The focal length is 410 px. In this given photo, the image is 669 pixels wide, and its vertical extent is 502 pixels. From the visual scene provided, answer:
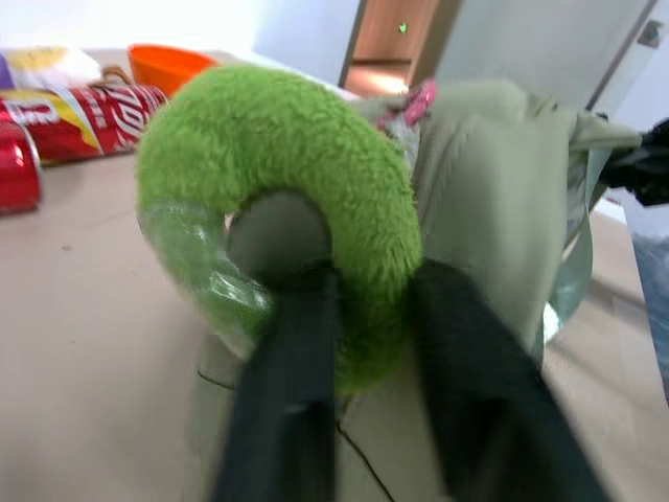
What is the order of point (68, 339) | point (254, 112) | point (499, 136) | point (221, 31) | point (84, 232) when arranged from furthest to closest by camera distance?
1. point (221, 31)
2. point (84, 232)
3. point (68, 339)
4. point (499, 136)
5. point (254, 112)

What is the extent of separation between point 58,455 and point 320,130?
0.167m

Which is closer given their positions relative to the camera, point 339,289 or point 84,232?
point 339,289

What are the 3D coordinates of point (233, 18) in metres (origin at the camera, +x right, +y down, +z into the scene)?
(-0.206, -0.461, 0.811)

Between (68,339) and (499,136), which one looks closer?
(499,136)

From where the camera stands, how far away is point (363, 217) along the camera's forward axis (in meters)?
0.083

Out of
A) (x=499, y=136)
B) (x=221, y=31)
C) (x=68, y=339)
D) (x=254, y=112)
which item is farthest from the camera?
(x=221, y=31)

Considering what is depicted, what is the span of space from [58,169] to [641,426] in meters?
0.457

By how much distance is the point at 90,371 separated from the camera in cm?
19.1

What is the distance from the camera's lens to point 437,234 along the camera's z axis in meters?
0.103

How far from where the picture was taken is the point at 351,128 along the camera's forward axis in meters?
0.082

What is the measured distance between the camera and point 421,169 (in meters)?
0.102

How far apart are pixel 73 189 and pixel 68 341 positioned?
155 mm

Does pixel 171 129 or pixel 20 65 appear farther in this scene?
pixel 20 65

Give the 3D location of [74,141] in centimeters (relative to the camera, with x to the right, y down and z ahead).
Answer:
(-20.4, -8.4, 31.6)

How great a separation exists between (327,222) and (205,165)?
28mm

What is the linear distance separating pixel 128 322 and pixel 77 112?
0.640 ft

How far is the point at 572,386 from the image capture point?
0.905 feet

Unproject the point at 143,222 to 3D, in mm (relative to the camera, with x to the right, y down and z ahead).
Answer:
(-43, -6, 91)

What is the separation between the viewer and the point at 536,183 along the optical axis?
0.104m

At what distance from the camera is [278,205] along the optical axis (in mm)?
93

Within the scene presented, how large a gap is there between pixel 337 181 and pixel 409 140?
3.0cm

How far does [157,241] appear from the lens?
0.089m
